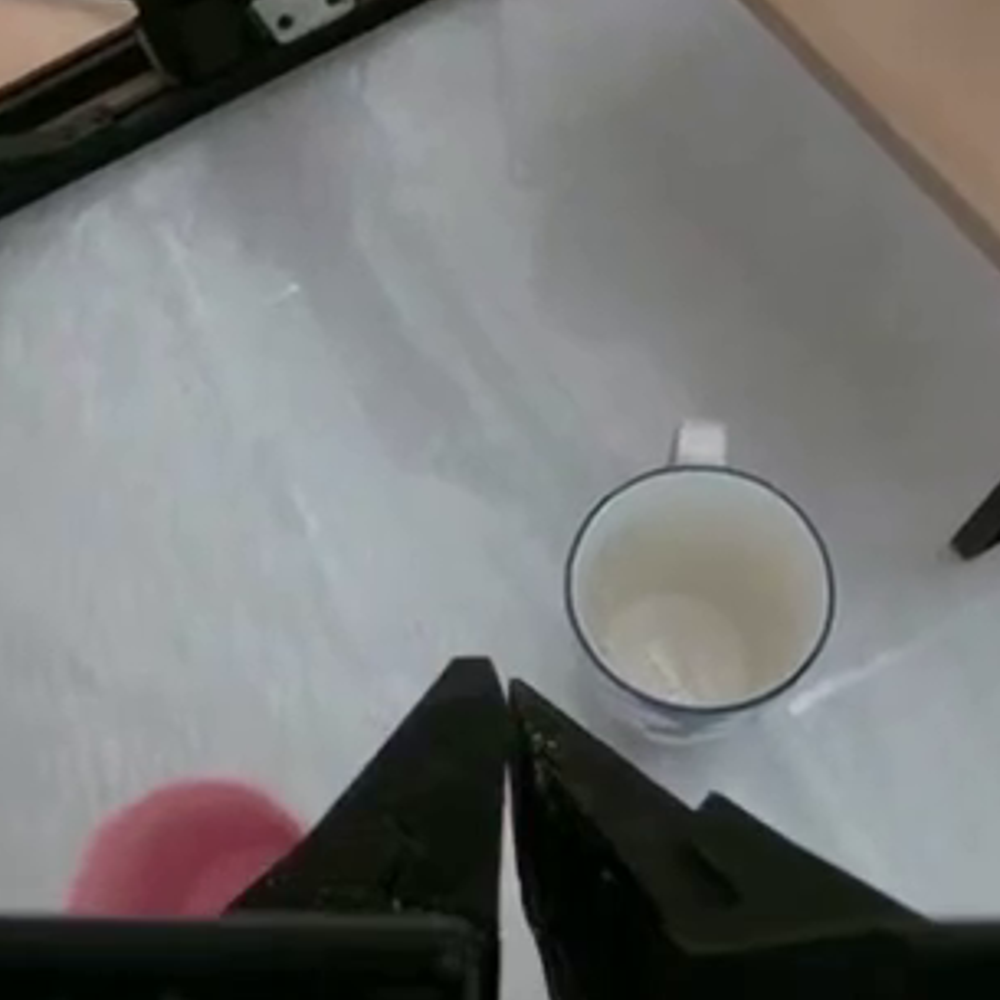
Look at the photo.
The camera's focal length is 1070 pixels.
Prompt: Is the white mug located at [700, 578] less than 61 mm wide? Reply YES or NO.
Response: NO.

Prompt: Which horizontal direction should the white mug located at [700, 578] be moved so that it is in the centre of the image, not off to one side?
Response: left

